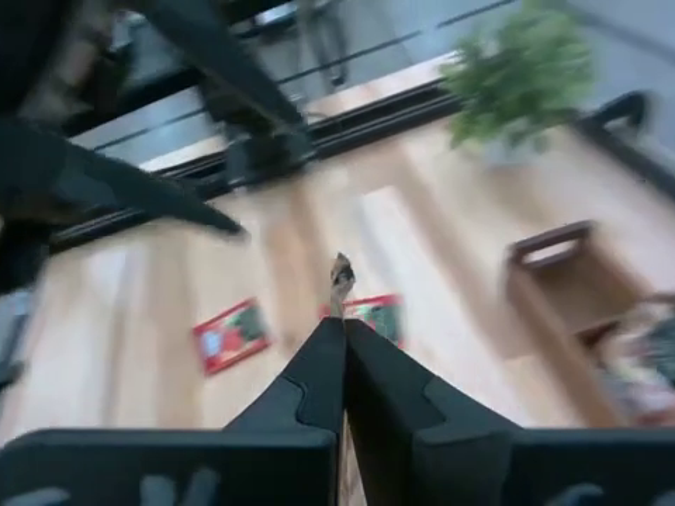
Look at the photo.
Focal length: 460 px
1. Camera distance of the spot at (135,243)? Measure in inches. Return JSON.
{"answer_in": 24.2}
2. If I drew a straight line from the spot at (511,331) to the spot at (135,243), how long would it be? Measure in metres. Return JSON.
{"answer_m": 0.484}
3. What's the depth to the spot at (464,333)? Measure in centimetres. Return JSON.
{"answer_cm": 41.5}
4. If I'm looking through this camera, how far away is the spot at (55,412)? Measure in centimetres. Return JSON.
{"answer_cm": 44.2}
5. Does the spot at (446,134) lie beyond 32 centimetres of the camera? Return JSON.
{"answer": true}
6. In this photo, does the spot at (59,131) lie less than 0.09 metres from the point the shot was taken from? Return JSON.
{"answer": false}
